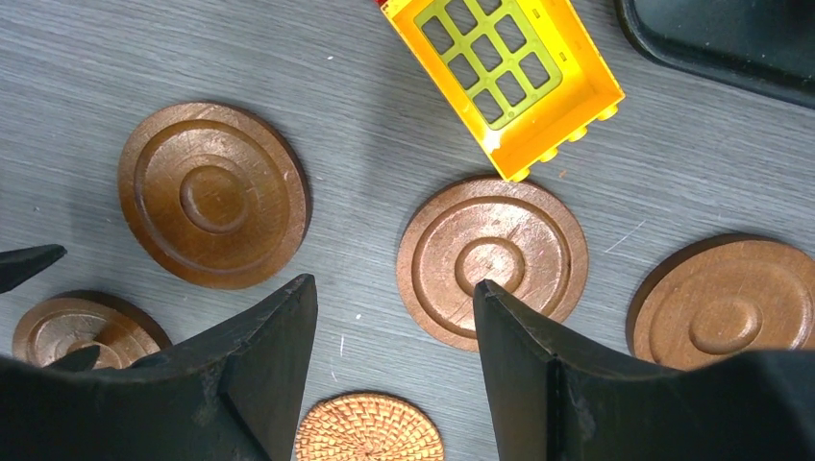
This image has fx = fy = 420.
Exceeds 6 centimetres in width: the ringed brown coaster at pixel (213, 191)?
(A) No
(B) Yes
B
I want to know how far the dark wooden coaster at pixel (723, 303) is from the camera.
(A) 53.0 centimetres
(B) 24.3 centimetres
B
Depth reading at the light orange woven round coaster at pixel (360, 426)?
(A) 13.5 centimetres
(B) 29.0 centimetres
B
